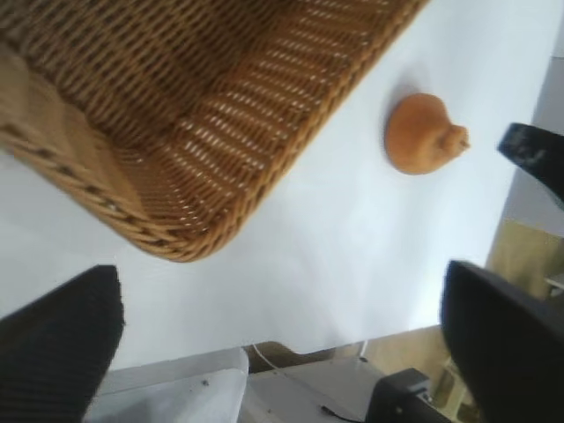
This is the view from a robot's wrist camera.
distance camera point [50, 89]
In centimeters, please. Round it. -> 24 centimeters
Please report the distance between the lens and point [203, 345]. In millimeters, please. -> 396 millimeters
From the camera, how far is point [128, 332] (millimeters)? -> 344 millimeters
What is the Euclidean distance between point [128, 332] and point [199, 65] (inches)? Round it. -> 8 inches
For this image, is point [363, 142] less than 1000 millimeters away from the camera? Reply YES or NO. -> YES
